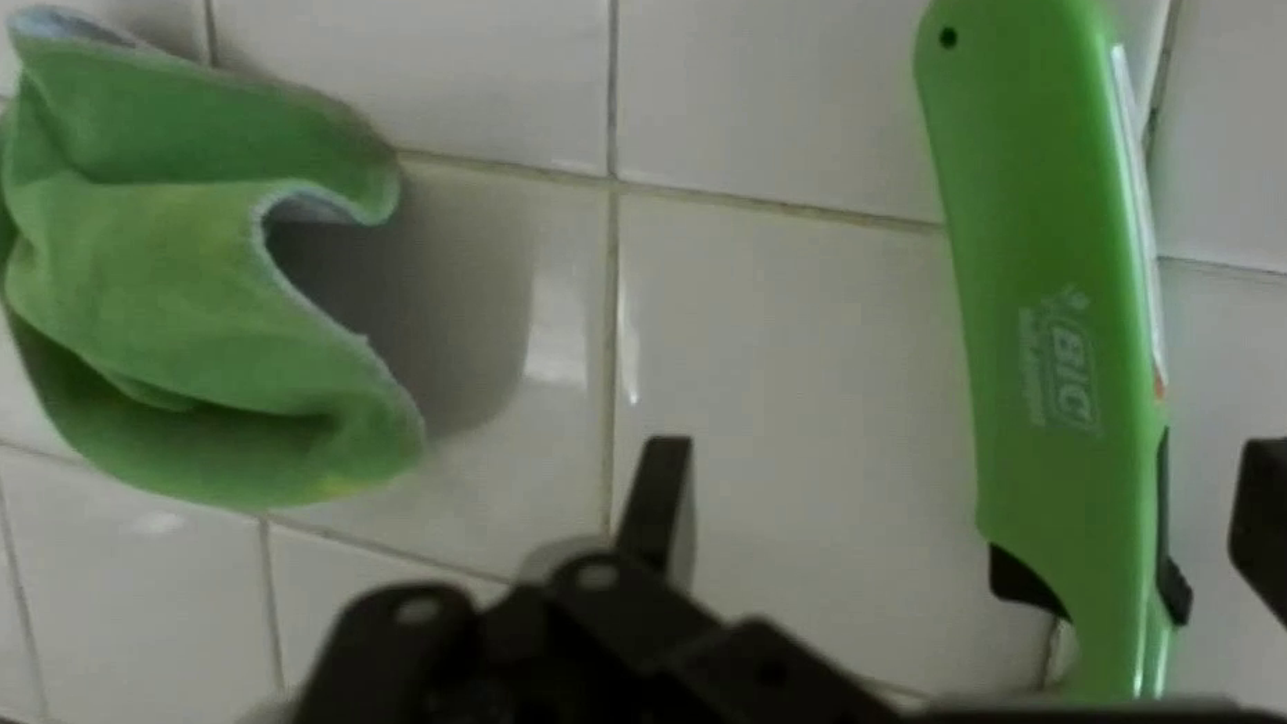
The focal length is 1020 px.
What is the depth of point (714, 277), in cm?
23.0
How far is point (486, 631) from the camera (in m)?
0.112
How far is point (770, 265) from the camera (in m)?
0.225
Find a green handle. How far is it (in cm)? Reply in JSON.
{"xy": [1044, 236], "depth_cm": 17.8}
